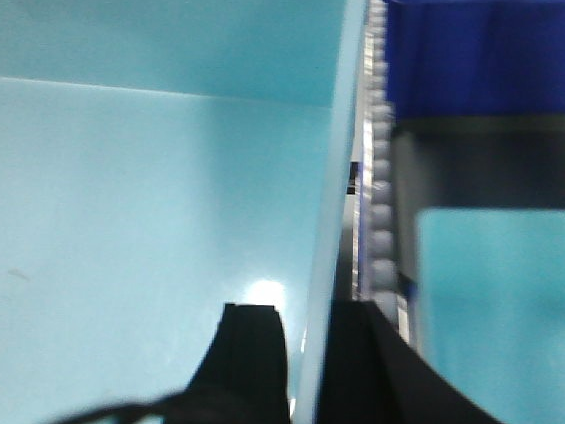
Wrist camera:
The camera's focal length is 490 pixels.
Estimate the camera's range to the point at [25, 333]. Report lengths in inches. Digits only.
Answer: 8.5
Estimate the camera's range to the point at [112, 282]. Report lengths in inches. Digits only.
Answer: 8.3
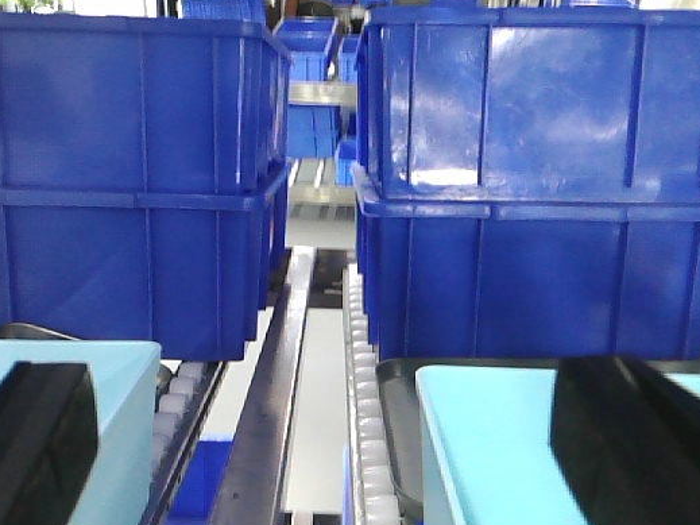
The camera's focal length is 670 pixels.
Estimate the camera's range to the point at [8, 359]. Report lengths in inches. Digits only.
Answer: 16.2
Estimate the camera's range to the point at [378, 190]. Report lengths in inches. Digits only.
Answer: 26.4
